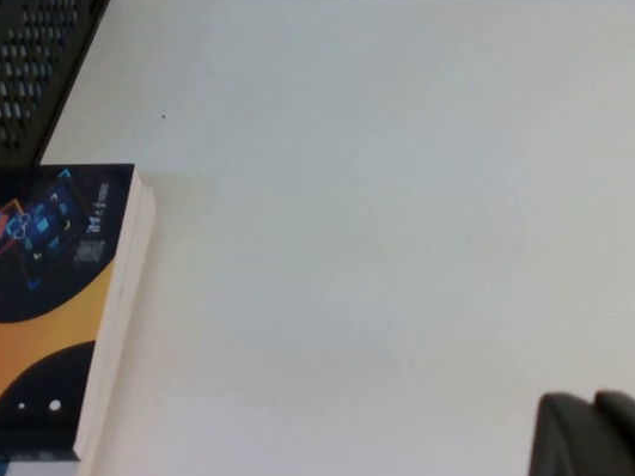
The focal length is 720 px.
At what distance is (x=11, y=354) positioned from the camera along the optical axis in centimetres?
33.9

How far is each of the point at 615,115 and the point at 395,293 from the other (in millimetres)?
225

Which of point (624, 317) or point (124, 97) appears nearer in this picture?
point (624, 317)

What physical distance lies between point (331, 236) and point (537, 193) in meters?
0.138

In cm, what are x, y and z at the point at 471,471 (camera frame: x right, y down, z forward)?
(7.5, 11.4, 35.5)

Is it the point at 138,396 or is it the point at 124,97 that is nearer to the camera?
the point at 138,396

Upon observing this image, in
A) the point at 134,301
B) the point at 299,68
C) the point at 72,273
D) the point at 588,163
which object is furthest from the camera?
the point at 299,68

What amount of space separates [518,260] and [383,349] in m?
0.105

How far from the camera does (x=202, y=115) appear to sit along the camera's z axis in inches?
20.79

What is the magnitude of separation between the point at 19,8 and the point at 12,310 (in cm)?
21.3

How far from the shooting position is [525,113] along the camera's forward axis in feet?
1.723

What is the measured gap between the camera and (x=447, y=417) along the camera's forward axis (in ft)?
1.223

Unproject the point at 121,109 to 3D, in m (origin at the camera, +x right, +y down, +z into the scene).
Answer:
(-0.144, -0.095, 0.533)

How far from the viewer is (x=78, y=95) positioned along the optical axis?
543mm

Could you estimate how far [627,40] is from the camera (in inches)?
22.83

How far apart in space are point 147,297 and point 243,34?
266 millimetres

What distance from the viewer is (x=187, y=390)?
383 millimetres

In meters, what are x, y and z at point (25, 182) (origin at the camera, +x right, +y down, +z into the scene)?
(-0.166, -0.032, 0.411)

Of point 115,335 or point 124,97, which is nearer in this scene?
point 115,335

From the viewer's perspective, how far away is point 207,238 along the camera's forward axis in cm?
45.1

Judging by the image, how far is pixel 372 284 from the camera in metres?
0.428

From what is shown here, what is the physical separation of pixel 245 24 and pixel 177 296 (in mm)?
277

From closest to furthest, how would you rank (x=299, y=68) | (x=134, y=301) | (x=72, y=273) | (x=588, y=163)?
1. (x=72, y=273)
2. (x=134, y=301)
3. (x=588, y=163)
4. (x=299, y=68)
